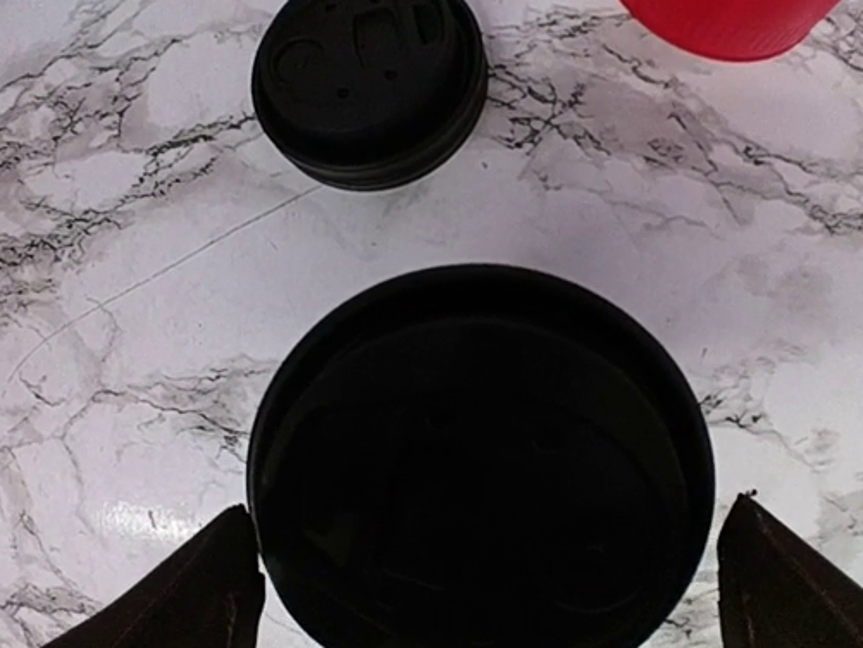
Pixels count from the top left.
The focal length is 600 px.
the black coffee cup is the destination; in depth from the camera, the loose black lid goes closer
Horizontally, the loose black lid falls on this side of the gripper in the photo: left
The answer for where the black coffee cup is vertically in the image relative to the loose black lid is down.
